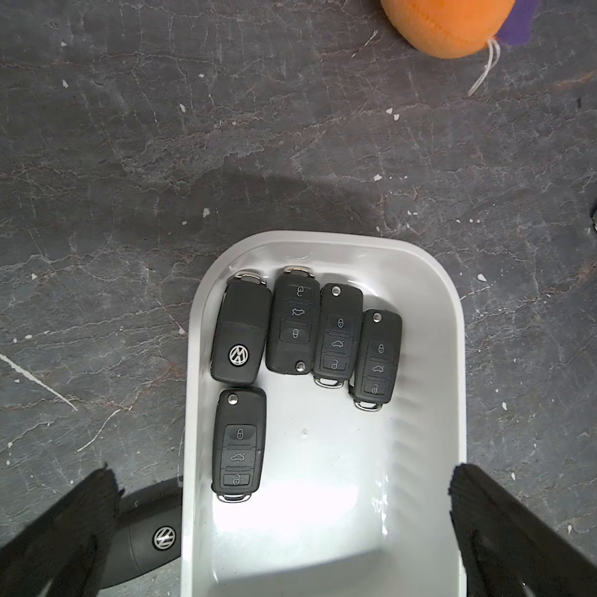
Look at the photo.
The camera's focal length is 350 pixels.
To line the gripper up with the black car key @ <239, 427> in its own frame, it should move 2.8 centimetres left and 8.1 centimetres down.
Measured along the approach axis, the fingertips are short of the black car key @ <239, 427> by 9.8 centimetres.
